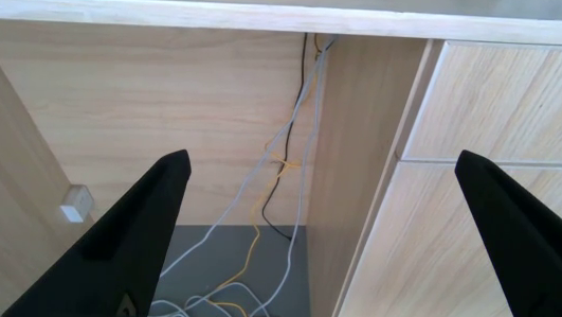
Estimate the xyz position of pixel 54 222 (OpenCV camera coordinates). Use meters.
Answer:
(-0.601, 0.171, 0.955)

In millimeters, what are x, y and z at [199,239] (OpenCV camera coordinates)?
(-261, 261, 1128)

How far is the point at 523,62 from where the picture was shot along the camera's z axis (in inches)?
10.93

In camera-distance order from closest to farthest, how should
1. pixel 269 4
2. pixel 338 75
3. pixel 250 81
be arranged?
1. pixel 269 4
2. pixel 338 75
3. pixel 250 81

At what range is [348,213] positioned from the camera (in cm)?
55.0

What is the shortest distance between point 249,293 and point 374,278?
0.596 metres

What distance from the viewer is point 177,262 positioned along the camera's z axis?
1.075m

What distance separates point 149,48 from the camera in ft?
2.449

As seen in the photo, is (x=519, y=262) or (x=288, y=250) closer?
(x=519, y=262)

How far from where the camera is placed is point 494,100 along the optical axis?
0.307 m

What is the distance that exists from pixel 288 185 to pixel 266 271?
27.8 centimetres

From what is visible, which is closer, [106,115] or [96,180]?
[106,115]

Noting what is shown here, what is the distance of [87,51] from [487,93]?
756 mm

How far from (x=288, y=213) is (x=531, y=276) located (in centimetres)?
104.3

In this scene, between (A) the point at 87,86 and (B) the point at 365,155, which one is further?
(A) the point at 87,86

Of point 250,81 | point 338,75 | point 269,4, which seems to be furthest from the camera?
point 250,81

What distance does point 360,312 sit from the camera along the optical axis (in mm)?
584

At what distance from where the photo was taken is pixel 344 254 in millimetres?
560

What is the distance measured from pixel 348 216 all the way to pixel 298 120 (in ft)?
1.186

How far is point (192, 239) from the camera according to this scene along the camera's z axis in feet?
3.704

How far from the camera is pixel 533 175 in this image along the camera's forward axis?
1.278 feet

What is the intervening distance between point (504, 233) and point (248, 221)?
3.575ft

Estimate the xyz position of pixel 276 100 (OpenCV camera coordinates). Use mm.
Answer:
(-10, -131, 821)
